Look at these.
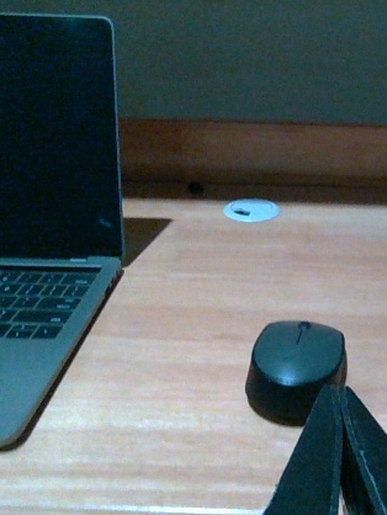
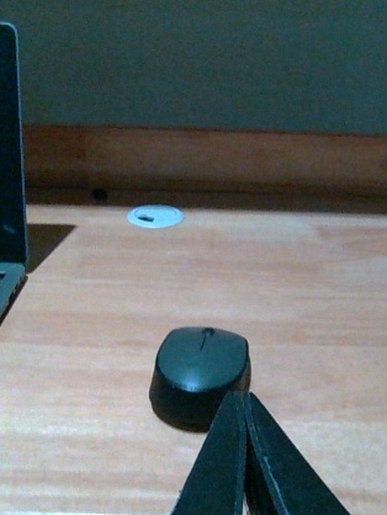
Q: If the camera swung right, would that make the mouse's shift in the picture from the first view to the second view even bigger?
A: yes
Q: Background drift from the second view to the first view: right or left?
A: right
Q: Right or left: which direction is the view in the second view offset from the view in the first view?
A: right
